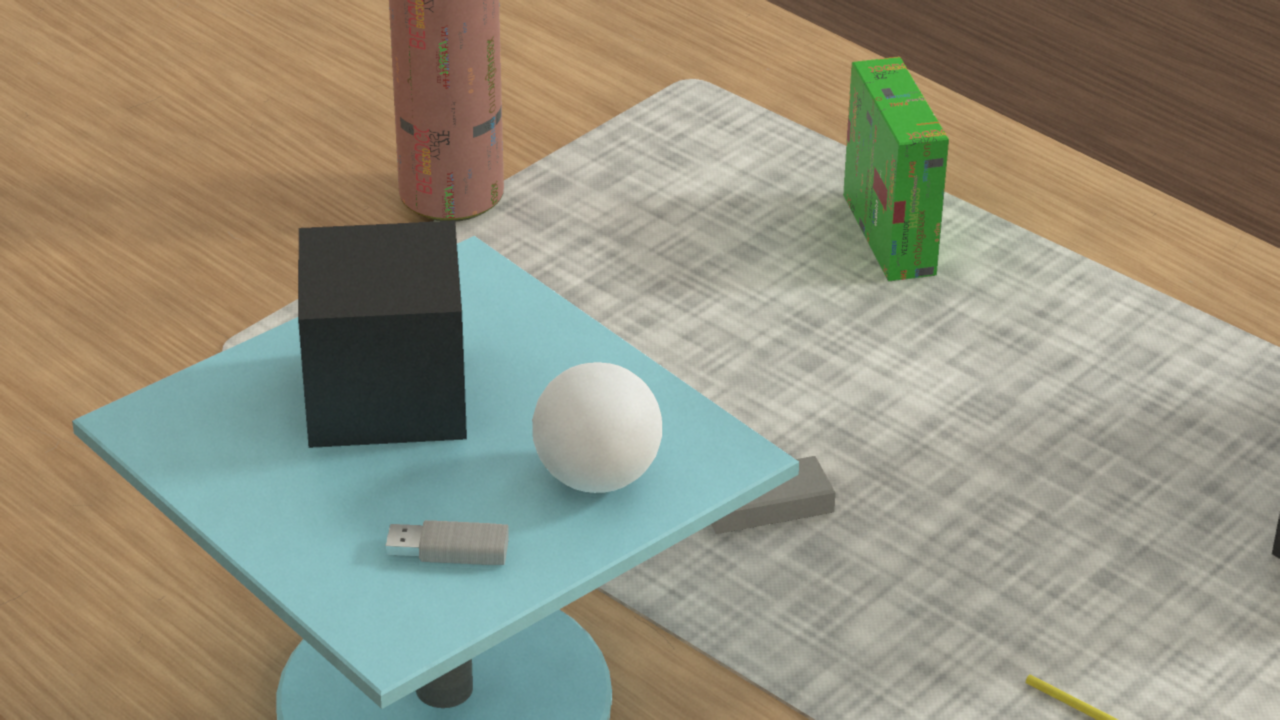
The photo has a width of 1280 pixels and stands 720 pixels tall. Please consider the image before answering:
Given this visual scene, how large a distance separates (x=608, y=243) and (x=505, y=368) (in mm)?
313

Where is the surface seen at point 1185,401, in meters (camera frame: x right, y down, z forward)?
(0.251, 0.019, 1.254)

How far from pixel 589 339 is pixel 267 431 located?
0.133 meters

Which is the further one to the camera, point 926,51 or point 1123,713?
point 926,51

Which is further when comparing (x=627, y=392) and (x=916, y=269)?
(x=916, y=269)

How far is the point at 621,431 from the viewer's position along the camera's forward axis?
0.960 meters

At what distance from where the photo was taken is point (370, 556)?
3.149 ft

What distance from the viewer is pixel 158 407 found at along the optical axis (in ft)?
3.370

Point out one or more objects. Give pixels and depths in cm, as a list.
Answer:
- box [895, 168]: 129.1 cm
- USB stick [450, 542]: 95.3 cm

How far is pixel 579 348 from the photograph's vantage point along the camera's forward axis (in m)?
1.060

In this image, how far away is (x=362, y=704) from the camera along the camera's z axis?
3.548 feet

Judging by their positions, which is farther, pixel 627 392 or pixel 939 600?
pixel 939 600

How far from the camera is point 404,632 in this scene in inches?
36.56

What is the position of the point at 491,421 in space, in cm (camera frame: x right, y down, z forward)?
(-5.6, 2.3, 102.2)

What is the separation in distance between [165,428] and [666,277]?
37.2 cm

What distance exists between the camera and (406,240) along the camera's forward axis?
1.014 m

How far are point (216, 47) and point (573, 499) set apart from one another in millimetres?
604

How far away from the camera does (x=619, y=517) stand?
97.8 cm
